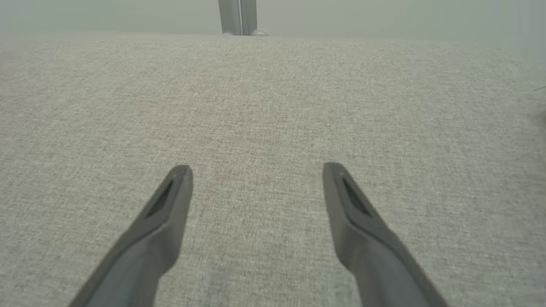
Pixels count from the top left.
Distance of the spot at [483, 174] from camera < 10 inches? Yes
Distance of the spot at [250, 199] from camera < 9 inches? Yes
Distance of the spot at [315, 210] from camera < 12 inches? Yes
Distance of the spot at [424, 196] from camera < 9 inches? Yes
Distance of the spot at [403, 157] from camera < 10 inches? Yes
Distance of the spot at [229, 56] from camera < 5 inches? No
